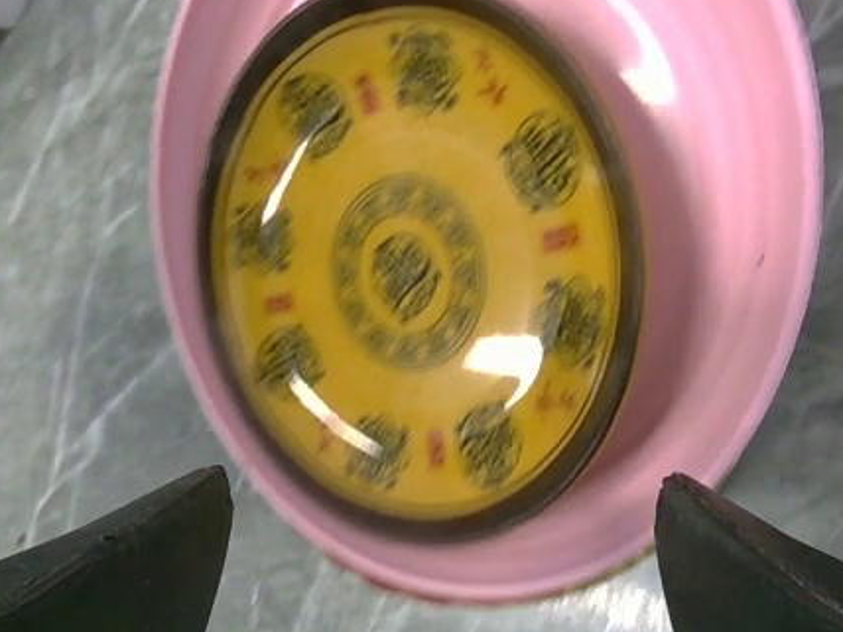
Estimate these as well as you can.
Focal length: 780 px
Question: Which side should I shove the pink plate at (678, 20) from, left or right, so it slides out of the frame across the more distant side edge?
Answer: Right.

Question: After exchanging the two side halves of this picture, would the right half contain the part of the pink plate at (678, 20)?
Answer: No.

